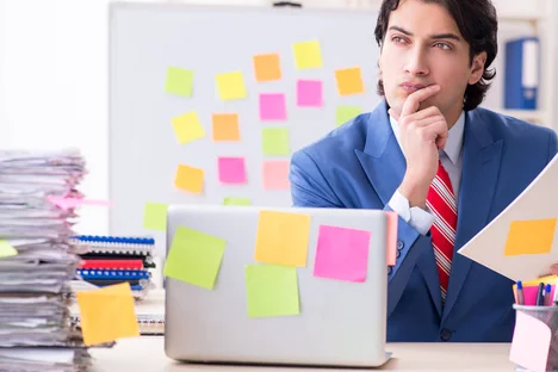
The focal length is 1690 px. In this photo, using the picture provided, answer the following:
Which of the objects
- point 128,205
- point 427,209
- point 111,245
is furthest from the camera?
point 128,205

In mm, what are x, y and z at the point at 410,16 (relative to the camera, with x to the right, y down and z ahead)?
(272, -351, 3481)

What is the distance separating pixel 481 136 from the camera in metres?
3.64

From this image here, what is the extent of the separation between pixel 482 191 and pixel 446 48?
12.1 inches

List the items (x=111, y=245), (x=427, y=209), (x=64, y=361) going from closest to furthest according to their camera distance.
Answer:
(x=64, y=361)
(x=427, y=209)
(x=111, y=245)

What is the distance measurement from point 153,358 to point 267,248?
0.96 ft

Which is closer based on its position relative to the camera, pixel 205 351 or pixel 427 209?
pixel 205 351

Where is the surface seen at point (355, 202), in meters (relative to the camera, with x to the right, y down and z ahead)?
(0.16, 0.03, 3.48)

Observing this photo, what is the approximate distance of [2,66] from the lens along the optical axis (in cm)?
709

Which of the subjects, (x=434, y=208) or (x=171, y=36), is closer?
(x=434, y=208)

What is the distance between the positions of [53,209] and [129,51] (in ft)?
11.8

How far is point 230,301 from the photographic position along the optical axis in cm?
239

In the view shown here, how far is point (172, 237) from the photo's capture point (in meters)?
2.41

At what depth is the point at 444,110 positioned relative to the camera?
355 centimetres

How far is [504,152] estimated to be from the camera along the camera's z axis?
12.0 feet

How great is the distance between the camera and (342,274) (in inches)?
92.6

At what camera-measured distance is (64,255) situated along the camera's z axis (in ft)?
7.62

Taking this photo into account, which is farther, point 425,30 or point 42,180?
point 425,30

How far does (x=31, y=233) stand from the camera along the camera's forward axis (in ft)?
7.66

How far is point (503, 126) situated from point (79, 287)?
1401 millimetres

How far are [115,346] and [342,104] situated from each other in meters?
3.39

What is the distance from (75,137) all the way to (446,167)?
375cm

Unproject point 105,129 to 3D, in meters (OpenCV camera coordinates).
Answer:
(-0.74, -0.24, 7.17)
